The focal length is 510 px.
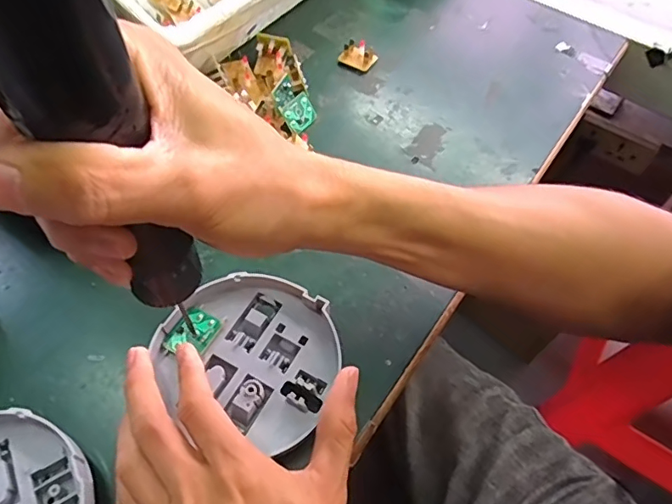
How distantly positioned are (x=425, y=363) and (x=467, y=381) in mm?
51

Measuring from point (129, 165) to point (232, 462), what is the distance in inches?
5.67

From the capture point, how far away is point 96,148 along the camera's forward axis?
5.55 inches

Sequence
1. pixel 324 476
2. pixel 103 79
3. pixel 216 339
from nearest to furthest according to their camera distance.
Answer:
pixel 103 79
pixel 324 476
pixel 216 339

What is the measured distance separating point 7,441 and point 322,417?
16.1 cm

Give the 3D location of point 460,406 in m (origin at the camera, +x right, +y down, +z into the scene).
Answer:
(0.133, 0.164, 0.548)

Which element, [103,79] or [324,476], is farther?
[324,476]

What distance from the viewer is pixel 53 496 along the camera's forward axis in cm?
24.9

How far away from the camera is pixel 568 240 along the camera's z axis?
250 millimetres

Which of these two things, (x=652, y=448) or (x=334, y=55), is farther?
(x=652, y=448)

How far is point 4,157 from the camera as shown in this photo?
137mm

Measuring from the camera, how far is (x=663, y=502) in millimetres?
943

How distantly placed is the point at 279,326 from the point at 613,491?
0.38m

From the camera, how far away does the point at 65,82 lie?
0.441 feet

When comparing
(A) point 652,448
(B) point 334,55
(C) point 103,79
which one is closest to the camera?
(C) point 103,79

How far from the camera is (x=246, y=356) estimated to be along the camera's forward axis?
0.964 feet

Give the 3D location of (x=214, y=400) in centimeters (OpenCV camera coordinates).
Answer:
(-6.0, 7.4, 25.4)

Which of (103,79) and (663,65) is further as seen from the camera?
(663,65)

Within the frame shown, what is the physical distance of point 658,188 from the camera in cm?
81.1

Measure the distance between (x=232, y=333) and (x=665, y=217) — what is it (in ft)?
0.81

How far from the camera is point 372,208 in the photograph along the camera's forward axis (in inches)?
8.45

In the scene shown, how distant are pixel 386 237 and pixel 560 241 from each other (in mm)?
88

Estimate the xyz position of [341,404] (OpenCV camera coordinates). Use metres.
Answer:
(0.003, 0.078, 0.263)
